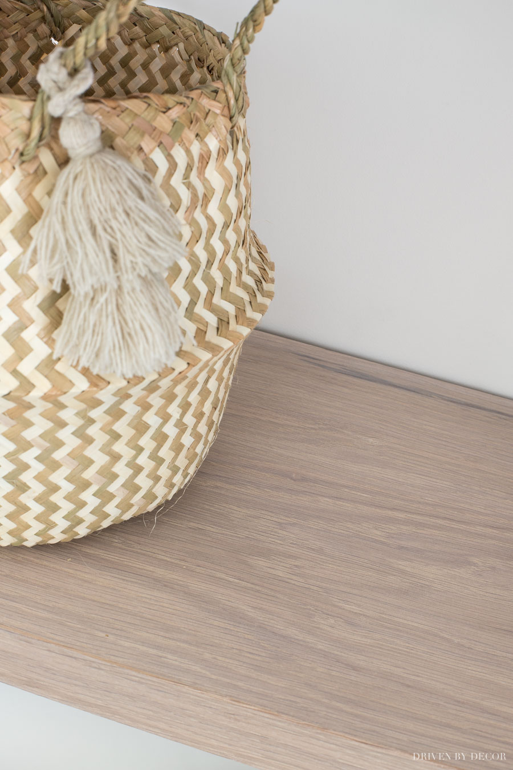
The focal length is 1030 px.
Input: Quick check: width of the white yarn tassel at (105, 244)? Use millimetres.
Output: Around 78 mm.
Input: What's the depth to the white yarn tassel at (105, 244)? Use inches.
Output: Around 19.8 in.
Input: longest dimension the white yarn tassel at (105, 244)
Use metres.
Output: Around 0.165 m.
